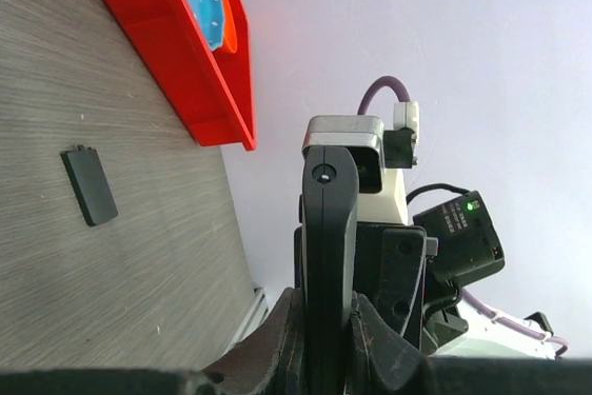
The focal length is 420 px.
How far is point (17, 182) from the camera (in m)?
0.248
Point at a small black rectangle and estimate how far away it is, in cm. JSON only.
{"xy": [85, 173], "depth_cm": 30.8}
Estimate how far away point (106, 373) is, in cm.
3.4
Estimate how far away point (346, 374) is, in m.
0.116
